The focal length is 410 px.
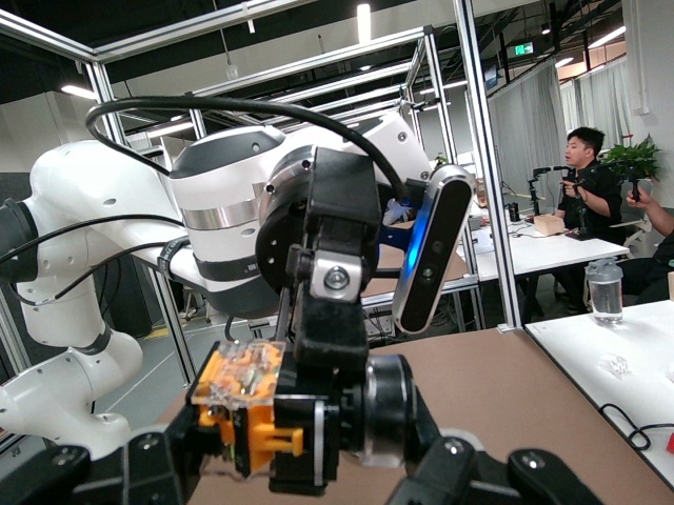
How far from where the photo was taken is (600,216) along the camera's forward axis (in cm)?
259.2

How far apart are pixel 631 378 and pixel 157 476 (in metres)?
1.161

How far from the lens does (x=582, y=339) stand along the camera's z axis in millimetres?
1186

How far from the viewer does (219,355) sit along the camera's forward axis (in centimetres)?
13.3

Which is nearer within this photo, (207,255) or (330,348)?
(330,348)

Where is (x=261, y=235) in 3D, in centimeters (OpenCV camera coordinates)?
(-4.3, -1.0, 22.4)

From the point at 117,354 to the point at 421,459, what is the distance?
0.772 meters

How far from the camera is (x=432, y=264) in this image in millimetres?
202

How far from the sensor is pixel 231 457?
11.9 centimetres

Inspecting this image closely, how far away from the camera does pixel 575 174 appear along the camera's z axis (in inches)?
101.53

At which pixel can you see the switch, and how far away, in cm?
[259, 438], 11.4 cm

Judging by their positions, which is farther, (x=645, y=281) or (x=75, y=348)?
(x=645, y=281)

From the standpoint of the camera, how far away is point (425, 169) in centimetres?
22.0

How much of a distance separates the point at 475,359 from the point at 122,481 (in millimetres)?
1238

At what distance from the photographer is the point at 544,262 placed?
207.1cm

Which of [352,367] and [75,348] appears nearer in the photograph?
[352,367]

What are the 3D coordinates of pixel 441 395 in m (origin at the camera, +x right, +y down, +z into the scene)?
(0.270, 0.373, 1.075)

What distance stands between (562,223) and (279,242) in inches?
106.94
